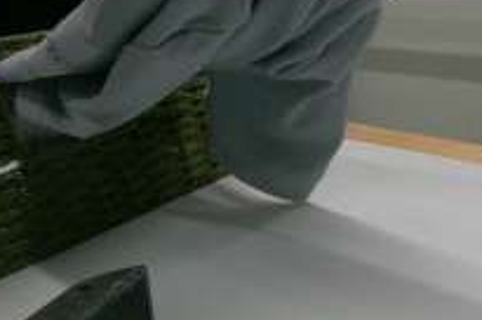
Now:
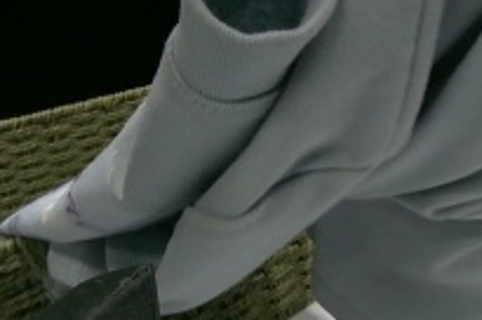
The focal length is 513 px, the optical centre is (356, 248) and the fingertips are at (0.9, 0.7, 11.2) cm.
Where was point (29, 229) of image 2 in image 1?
[11, 70]
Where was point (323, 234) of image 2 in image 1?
[214, 103]
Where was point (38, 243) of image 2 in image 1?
[7, 88]
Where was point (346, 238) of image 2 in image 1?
[229, 105]
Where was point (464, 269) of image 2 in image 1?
[303, 123]
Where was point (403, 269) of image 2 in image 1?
[266, 126]
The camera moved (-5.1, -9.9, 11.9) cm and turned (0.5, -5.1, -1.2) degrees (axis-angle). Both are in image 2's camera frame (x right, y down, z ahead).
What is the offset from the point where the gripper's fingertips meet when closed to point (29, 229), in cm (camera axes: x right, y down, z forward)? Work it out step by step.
In image 1: (11, 70)
Lens distortion: small
With the camera's turn undone = (11, 70) rotated by (-0.5, 5.1, 1.2) degrees = (78, 78)
Disparity in y = 78 − 229 = -151 px
Pixels from centre = 78 − 248 = -170 px
Depth = (focal length × move down − pixels from centre × move ahead) / disparity = (513 × (-9.9) − (-170) × 11.9) / (-151) = (-5078.7 − (-2023)) / (-151) = -3055.7 / (-151) = 20.2 cm
Right of the camera ≈ -13.0 cm
Down from the camera ≈ -0.8 cm
From the fingertips = (right, down, depth) − fingertips = (-13.0, -0.8, 20.2) − (0.9, 0.7, 11.2) = (-13.9, -1.5, 9.0) cm
Between the fingers? no
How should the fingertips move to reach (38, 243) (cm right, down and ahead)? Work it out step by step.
In image 1: (7, 88)
Lens distortion: small
With the camera's turn undone = (7, 88) rotated by (-0.5, 5.1, 1.2) degrees = (74, 95)
Disparity in y = 95 − 243 = -148 px
Pixels from centre = 95 − 248 = -153 px
Depth = (focal length × move down − pixels from centre × move ahead) / disparity = (513 × (-9.9) − (-153) × 11.9) / (-148) = (-5078.7 − (-1820.7)) / (-148) = -3258 / (-148) = 22.0 cm
Right of the camera ≈ -13.8 cm
Down from the camera ≈ -0.2 cm
From the fingertips = (right, down, depth) − fingertips = (-13.8, -0.2, 22.0) − (0.9, 0.7, 11.2) = (-14.7, -0.9, 10.8) cm
Between the fingers? no
